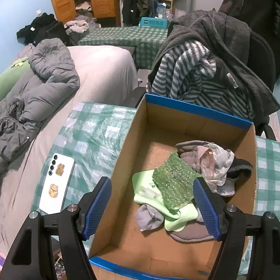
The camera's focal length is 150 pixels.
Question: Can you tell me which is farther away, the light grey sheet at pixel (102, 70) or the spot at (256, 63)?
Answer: the light grey sheet at pixel (102, 70)

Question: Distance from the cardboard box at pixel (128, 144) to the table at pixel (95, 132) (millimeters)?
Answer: approx. 154mm

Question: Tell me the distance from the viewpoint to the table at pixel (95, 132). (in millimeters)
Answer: approx. 368mm

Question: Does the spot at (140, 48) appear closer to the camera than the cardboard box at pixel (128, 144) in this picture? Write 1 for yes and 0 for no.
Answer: 0

